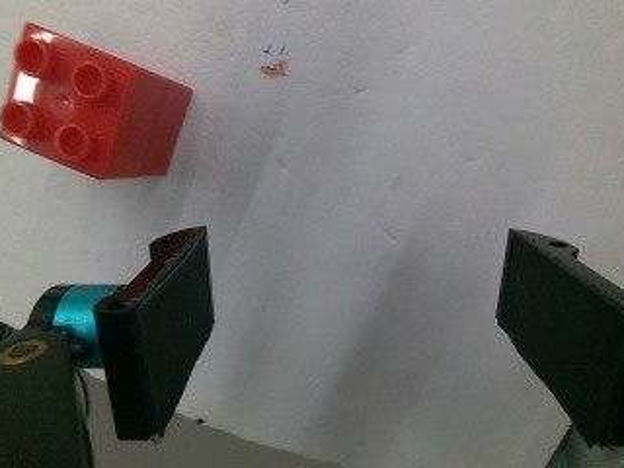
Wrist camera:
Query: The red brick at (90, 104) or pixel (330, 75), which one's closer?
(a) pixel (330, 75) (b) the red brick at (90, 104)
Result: (b) the red brick at (90, 104)
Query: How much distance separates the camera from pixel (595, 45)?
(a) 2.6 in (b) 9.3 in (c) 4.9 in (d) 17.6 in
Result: (c) 4.9 in
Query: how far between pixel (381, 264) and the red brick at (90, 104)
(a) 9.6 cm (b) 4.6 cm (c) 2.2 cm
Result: (a) 9.6 cm
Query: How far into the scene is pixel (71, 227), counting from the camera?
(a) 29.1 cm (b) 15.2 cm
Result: (b) 15.2 cm
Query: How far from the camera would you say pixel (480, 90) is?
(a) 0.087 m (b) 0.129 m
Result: (b) 0.129 m
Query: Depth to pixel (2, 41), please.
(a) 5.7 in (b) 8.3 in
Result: (a) 5.7 in
